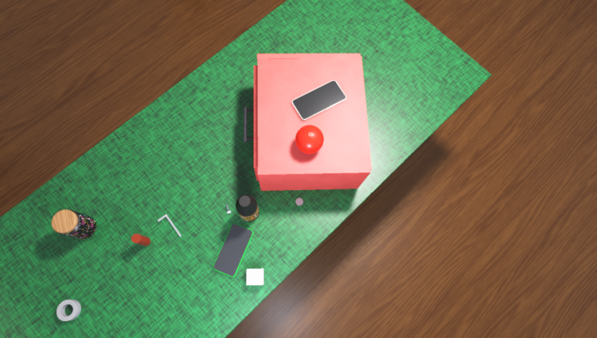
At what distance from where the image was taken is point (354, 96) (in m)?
1.104

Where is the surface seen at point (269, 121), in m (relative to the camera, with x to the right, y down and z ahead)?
(-0.081, -0.131, 1.070)

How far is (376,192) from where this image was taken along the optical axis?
6.430 ft

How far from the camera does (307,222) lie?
1.177 metres

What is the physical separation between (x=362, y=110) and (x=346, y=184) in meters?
0.221

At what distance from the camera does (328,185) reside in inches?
45.79

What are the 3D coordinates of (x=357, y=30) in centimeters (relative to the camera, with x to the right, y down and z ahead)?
(21.3, -49.5, 138.3)

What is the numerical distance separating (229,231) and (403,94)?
28.92 inches

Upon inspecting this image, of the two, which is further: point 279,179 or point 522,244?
point 522,244

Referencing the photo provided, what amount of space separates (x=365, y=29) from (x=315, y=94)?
17.84 inches

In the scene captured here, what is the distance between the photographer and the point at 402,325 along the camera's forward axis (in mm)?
1783

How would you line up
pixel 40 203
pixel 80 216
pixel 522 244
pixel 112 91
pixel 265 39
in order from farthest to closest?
pixel 112 91 → pixel 522 244 → pixel 265 39 → pixel 40 203 → pixel 80 216

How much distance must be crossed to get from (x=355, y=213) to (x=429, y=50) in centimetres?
86.6

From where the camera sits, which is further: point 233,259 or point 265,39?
point 265,39

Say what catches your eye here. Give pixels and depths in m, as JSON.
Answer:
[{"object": "bottle", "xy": [247, 208], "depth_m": 1.037}, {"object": "jar", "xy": [73, 224], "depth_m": 1.023}, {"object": "phone", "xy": [319, 100], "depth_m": 1.086}]

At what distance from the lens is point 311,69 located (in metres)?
1.123

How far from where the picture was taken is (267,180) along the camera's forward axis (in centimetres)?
108.5

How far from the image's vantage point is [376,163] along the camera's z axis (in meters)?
1.241
